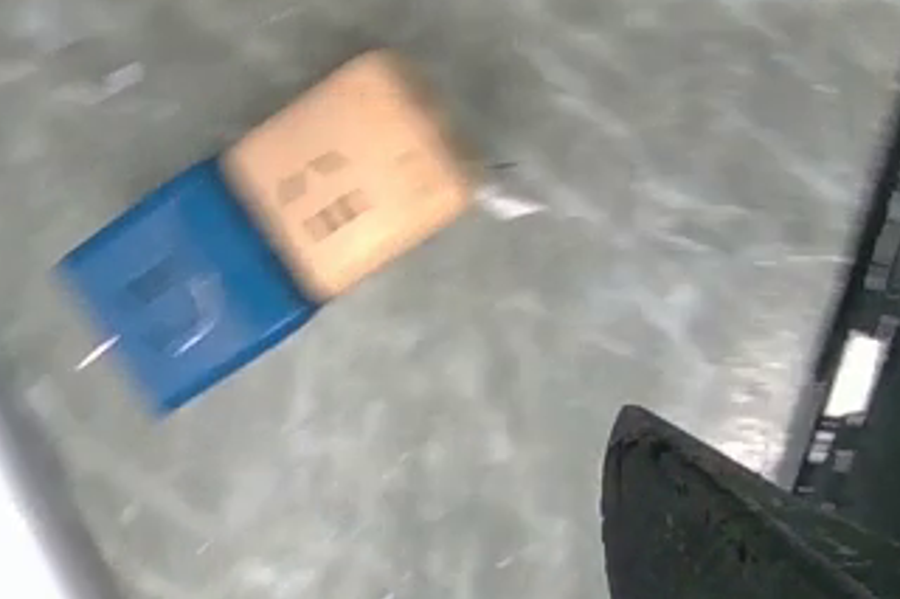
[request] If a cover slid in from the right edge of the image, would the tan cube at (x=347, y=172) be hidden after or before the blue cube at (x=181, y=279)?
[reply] before
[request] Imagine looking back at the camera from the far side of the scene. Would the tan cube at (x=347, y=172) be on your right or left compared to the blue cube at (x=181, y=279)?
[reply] left
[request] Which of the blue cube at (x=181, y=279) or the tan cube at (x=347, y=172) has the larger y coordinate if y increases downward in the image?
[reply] the blue cube
